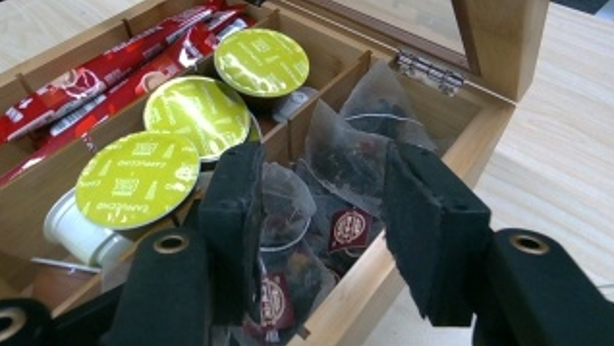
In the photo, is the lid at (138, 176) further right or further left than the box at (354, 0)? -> Left
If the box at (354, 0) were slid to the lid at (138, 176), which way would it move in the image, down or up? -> Down
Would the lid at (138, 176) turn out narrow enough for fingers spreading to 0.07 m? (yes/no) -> Yes
